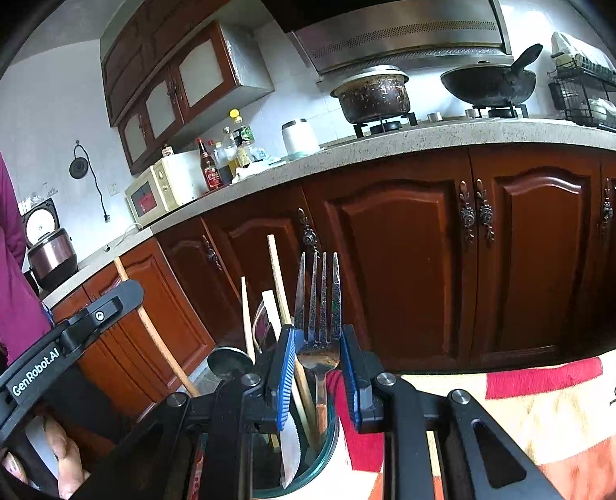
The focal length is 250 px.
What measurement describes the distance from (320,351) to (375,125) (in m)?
0.796

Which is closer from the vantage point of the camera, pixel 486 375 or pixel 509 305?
pixel 486 375

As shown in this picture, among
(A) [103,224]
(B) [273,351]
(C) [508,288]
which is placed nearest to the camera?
(B) [273,351]

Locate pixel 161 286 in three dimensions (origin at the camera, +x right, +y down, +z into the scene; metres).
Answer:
(-0.683, 0.155, 0.996)

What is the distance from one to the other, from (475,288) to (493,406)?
0.452 meters

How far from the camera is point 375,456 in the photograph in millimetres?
183

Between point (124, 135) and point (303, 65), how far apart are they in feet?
4.175

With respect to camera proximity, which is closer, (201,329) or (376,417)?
(376,417)

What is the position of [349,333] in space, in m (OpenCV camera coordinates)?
(0.019, 0.039, 0.110)

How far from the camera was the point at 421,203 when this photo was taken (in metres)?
0.503

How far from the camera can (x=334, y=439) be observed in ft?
0.426

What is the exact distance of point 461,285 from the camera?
54.0cm

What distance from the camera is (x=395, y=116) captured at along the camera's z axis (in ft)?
2.057

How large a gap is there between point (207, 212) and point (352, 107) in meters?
0.575

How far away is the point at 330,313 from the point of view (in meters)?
0.121

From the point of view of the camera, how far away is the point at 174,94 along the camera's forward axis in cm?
92.9

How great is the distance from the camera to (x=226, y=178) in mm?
1057

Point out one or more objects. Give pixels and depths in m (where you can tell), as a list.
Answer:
- worn silver metal fork [318, 356]: 0.113 m
- red-and-cream patterned cloth [529, 410]
